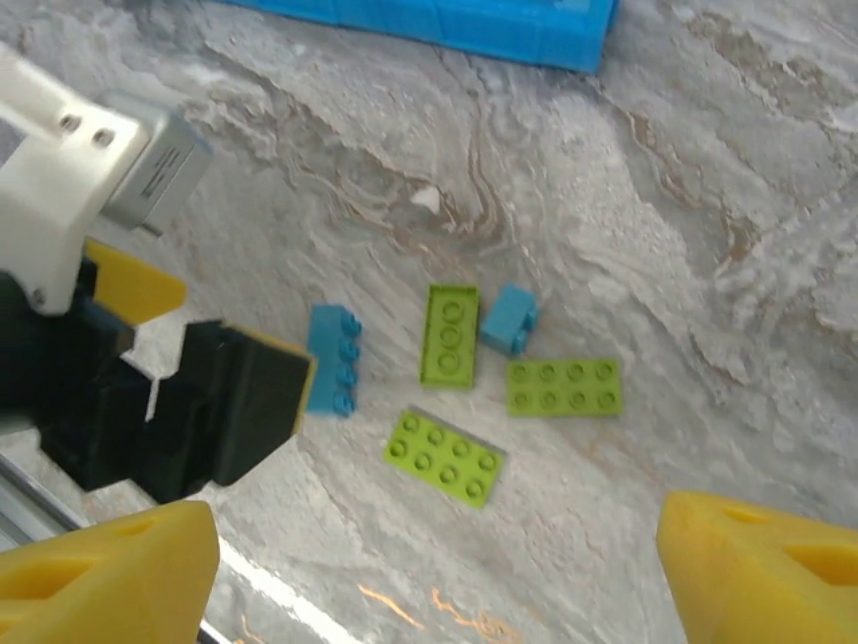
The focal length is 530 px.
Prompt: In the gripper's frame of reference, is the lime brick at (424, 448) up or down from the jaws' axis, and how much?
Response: down by 12.1 cm

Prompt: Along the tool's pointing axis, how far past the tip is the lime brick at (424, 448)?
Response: roughly 17.0 cm

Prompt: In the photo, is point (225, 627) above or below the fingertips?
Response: below

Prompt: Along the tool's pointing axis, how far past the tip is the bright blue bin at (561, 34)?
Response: roughly 30.2 cm

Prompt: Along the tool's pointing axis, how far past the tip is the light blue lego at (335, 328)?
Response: roughly 20.6 cm

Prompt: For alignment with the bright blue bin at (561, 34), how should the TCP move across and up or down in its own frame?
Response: right by 8.2 cm and up by 9.7 cm

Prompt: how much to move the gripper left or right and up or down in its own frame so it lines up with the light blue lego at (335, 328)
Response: left by 5.6 cm and down by 6.1 cm

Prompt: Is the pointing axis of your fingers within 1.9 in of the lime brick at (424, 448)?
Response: no

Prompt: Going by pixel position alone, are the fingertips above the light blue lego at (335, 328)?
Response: no

